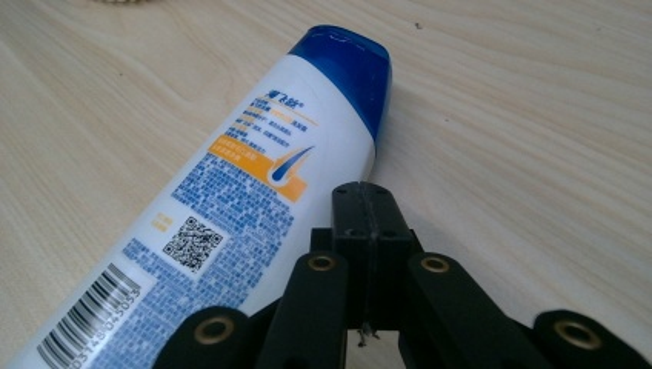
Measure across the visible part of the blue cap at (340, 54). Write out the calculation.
Physical span ≈ 4.3 cm
Endpoints: (314, 27), (388, 103)
Span in the image = √((388 - 314)² + (103 - 27)²) = 106 px
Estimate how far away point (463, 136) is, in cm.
14.3
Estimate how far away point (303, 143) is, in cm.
11.0
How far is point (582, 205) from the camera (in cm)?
12.6
